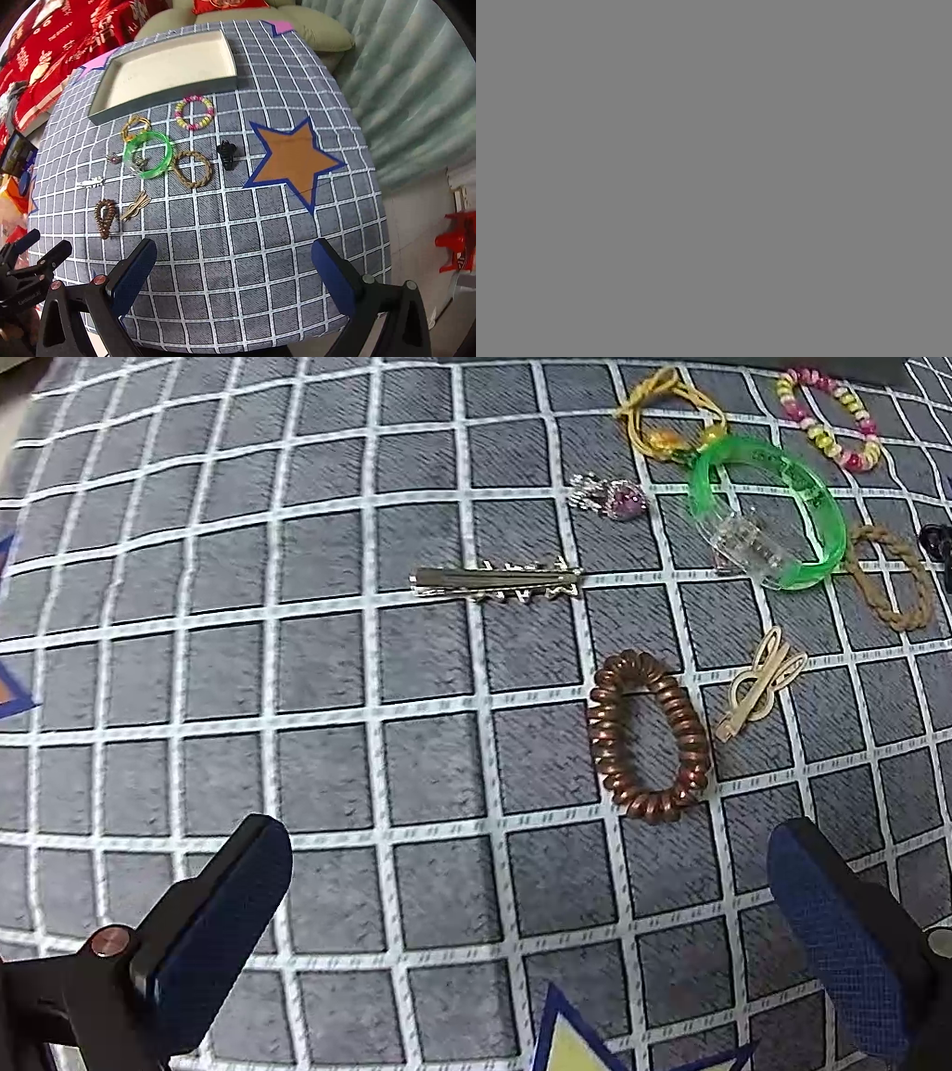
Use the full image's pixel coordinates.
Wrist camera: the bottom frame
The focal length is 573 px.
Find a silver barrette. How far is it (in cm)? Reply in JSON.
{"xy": [493, 581], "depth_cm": 21.3}
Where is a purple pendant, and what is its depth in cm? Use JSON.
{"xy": [614, 499], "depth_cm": 22.2}
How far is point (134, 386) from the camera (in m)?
0.235
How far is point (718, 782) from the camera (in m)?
0.197
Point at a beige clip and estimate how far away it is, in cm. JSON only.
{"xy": [762, 692], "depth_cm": 20.9}
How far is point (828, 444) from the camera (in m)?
0.250
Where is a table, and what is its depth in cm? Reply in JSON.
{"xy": [244, 669], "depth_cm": 19.4}
